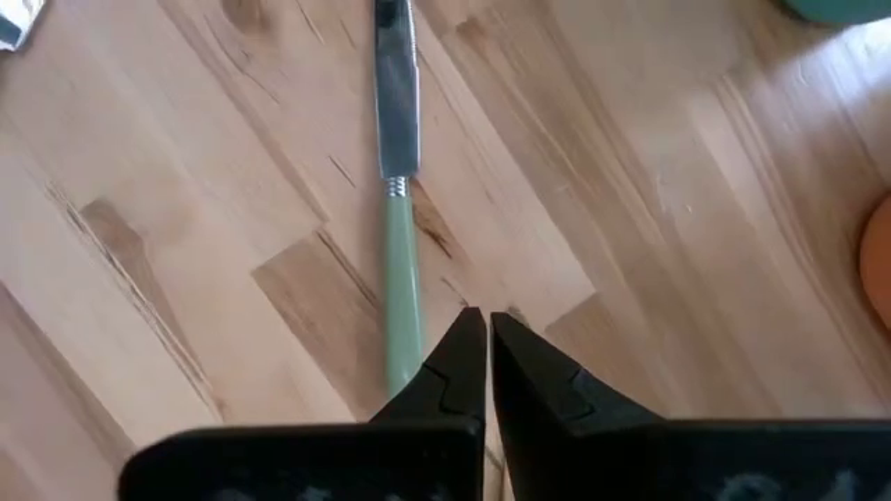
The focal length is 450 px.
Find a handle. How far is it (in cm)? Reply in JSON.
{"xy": [404, 319], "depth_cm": 21.3}
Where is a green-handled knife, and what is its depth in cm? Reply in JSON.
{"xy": [394, 25], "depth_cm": 20.5}
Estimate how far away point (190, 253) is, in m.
0.20
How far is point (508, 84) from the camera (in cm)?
21.4
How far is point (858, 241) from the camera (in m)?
0.24
